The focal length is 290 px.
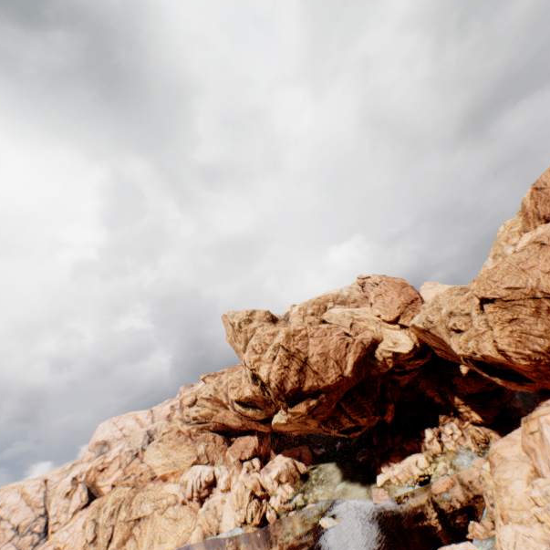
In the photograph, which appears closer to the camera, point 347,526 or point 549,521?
point 549,521

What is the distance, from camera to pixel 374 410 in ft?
192

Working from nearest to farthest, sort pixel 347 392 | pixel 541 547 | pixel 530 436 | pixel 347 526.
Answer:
1. pixel 541 547
2. pixel 530 436
3. pixel 347 526
4. pixel 347 392

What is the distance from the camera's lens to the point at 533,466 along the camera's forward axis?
26576 millimetres

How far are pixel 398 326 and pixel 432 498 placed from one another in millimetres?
28172

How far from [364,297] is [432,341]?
23792 mm

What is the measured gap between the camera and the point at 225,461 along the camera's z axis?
259 ft

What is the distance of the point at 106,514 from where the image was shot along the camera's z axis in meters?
76.7

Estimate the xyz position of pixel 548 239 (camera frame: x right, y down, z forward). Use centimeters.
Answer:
(3043, -381, 3198)

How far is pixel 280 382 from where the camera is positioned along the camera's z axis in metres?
51.8

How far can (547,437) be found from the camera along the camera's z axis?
85.1 ft

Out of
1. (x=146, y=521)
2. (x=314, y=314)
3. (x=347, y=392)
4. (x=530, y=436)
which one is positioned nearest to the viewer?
(x=530, y=436)

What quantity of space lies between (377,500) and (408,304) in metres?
36.9

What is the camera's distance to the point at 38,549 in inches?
3213

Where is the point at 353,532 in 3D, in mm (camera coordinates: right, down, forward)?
(12152, 39790, 45307)

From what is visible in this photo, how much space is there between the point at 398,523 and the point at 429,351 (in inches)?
1176

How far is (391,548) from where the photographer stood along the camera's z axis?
123ft

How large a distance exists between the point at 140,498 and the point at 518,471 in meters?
90.2

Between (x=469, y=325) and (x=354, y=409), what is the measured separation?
30026 millimetres

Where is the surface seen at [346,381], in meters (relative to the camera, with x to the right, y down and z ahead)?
(12.68, 19.11, 51.75)

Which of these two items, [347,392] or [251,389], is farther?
[251,389]

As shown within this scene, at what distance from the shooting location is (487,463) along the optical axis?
33449 mm

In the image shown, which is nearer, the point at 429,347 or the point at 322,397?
the point at 322,397
